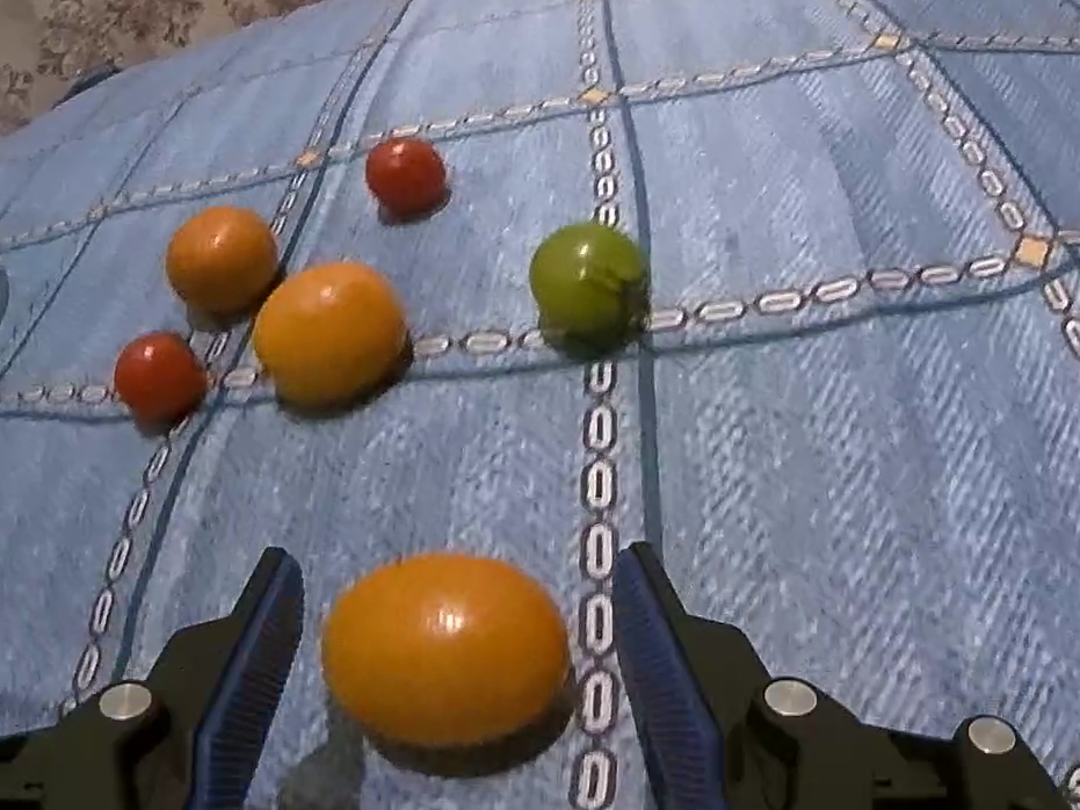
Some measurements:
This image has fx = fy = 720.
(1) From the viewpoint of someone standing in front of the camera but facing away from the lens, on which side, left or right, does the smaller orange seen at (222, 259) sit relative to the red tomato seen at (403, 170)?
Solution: left
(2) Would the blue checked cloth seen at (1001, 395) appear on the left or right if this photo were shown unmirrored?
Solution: right
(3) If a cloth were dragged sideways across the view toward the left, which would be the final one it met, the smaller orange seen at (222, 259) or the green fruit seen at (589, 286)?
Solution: the smaller orange
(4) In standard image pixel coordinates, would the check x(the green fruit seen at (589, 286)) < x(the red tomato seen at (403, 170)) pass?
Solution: no
